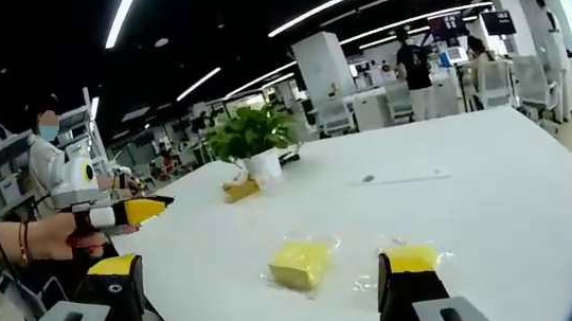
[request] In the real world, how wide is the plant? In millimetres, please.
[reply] About 194 mm
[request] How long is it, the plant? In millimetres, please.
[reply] About 354 mm
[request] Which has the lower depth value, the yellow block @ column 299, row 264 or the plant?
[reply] The yellow block
